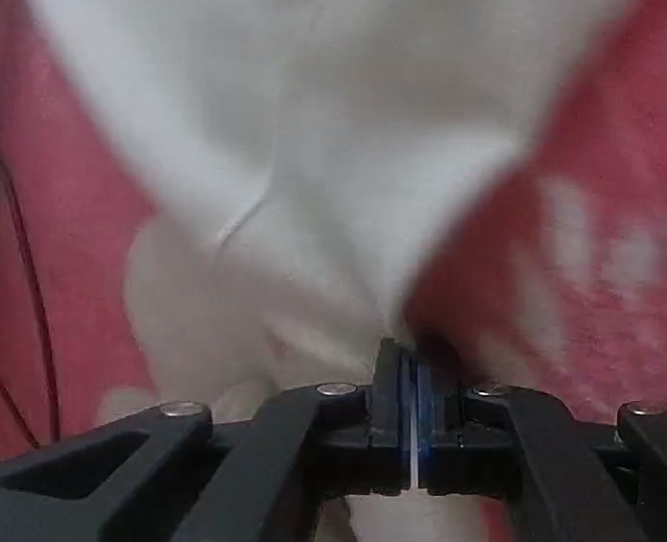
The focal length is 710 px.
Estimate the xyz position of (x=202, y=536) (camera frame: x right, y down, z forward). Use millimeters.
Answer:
(-13, 26, 67)

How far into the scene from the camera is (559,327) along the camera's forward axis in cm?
14.3

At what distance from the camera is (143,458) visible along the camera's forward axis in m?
0.082

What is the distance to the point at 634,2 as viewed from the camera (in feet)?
0.403

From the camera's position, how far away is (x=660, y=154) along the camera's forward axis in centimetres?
12.2

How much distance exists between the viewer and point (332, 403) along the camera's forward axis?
0.338ft

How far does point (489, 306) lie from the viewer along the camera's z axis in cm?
15.5

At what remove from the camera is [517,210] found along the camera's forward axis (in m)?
0.147

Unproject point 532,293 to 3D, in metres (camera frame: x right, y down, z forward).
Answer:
(0.041, 0.005, 0.147)

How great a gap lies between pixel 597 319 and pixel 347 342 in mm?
59

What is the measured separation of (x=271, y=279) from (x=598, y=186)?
0.087 meters

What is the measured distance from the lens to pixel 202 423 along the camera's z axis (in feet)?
0.304

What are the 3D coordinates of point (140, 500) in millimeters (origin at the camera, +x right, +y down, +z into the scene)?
(-21, 25, 74)

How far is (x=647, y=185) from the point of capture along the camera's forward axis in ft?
0.410
